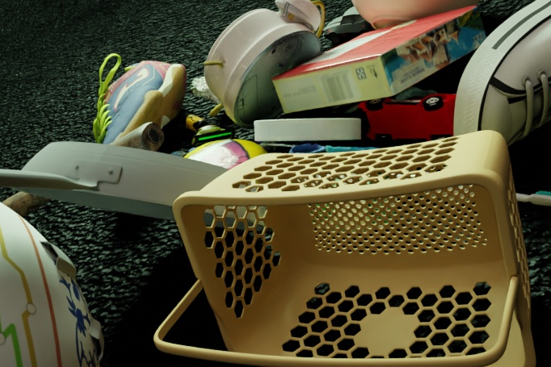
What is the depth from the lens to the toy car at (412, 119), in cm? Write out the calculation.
Opposite edges: (358, 107), (455, 96)
Real span across the view ≈ 8.4 cm
Span in pixels = √((455 − 358)² + (107 − 96)²) = 98 px
Focal length ≈ 740 px
Distance = focal length × real span / span in pixels = 740 × 8.4 / 98 = 63.4 cm
